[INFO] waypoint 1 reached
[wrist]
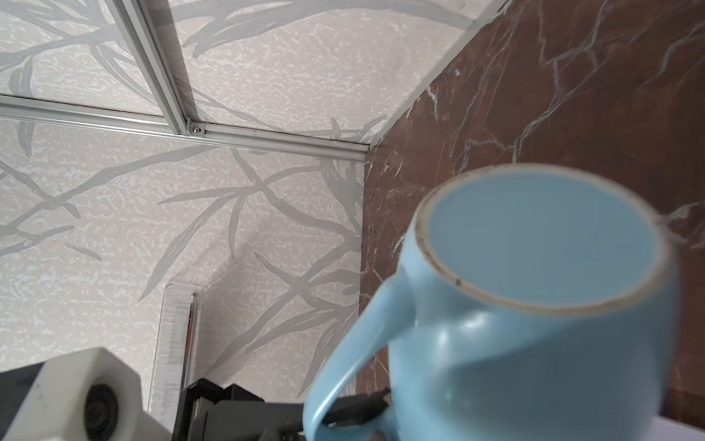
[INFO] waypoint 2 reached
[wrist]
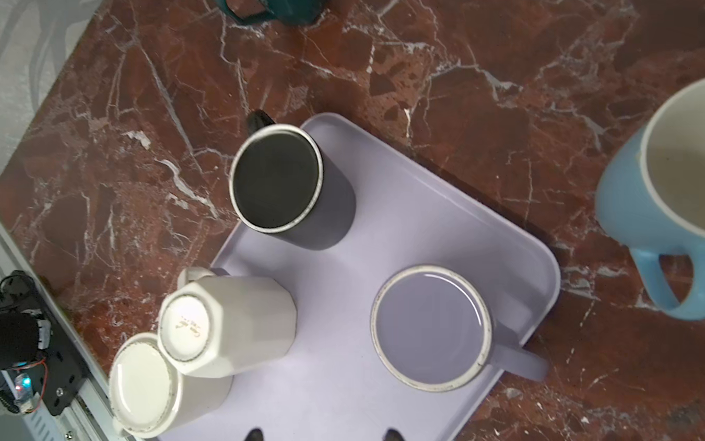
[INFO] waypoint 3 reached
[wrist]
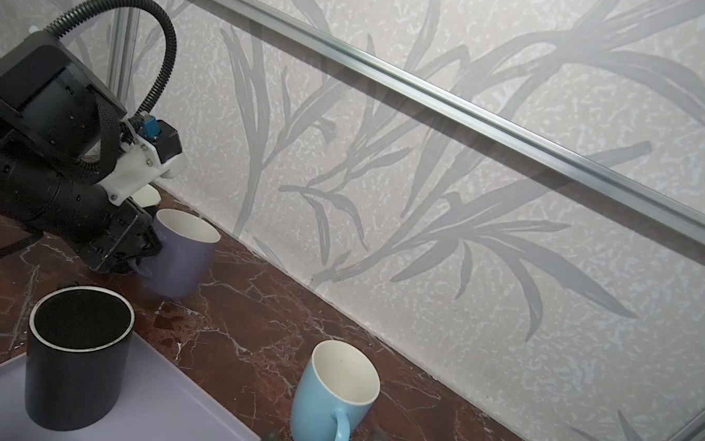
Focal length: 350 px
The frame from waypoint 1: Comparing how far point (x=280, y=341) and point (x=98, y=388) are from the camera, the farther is point (x=280, y=341).
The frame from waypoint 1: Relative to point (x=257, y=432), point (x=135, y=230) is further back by 0.540m.
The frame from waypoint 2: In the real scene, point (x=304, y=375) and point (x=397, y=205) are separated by 0.174m, point to point.
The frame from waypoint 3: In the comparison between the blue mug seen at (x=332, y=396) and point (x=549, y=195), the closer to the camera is the blue mug seen at (x=332, y=396).
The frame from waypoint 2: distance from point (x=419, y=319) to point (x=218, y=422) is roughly 0.251m
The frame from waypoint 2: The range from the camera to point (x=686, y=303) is 0.199m.
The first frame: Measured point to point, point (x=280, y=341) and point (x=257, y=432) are 0.622m apart.
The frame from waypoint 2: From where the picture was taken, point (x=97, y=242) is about 0.432m away.
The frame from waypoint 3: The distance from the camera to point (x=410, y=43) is 0.588m.
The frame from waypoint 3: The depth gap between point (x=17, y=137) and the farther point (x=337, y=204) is 0.447m.
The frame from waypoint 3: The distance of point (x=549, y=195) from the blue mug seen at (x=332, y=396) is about 0.438m.
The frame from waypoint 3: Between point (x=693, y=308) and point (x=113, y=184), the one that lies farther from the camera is point (x=693, y=308).
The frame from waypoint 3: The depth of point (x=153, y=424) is 0.334m.
